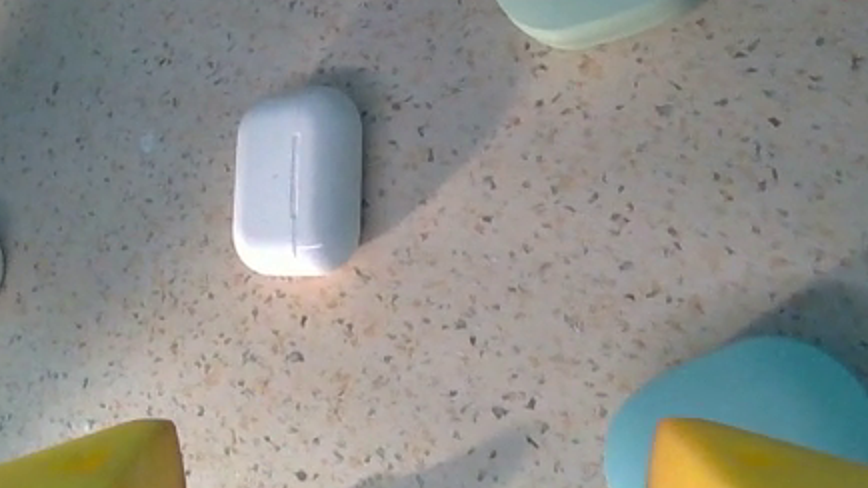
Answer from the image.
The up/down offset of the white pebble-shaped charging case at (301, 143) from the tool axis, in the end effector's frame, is 2.7 centimeters down.
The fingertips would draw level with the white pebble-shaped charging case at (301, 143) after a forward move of 15.1 centimeters.
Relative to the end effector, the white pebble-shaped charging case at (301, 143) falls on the left.
